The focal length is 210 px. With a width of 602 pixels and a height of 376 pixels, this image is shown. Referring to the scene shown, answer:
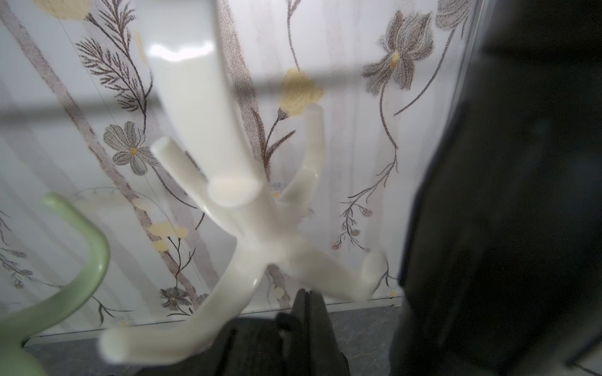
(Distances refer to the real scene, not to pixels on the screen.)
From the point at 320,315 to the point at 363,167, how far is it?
397 mm

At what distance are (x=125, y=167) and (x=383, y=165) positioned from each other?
1.717 ft

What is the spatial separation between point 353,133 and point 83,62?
17.97 inches

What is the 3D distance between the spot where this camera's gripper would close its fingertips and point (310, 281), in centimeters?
2.4

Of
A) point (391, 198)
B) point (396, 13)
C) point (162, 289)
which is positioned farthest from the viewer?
point (162, 289)

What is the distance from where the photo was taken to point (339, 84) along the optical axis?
36.5 centimetres

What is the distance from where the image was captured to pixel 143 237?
51.1 cm

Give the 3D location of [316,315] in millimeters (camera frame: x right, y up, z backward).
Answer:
(4, -45, -76)

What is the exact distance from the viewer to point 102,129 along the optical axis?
15.04 inches

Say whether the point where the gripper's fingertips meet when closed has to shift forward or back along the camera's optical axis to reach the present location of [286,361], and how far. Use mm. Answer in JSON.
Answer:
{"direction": "back", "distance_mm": 36}

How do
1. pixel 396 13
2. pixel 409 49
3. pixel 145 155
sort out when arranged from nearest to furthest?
1. pixel 396 13
2. pixel 409 49
3. pixel 145 155

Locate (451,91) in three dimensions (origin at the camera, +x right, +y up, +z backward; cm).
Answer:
(25.6, 14.9, -37.1)

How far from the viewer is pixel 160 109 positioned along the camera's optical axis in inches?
14.65

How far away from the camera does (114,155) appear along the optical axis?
16.04 inches

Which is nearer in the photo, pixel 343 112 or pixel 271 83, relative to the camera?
pixel 271 83

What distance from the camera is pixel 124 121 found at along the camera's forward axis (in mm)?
378

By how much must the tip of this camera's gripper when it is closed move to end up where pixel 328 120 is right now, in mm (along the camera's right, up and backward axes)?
(44, 159, -300)

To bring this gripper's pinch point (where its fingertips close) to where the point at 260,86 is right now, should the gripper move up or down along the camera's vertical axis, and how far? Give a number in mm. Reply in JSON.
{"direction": "up", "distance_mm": 204}

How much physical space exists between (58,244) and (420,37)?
0.859m

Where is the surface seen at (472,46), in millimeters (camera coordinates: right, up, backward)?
(269, 205, -340)

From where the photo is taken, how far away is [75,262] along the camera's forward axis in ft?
1.742

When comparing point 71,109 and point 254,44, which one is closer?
point 254,44

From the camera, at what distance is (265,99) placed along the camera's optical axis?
1.224 ft

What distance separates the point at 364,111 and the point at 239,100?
0.226 metres

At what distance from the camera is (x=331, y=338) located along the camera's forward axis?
0.067 metres

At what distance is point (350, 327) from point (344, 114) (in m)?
0.540
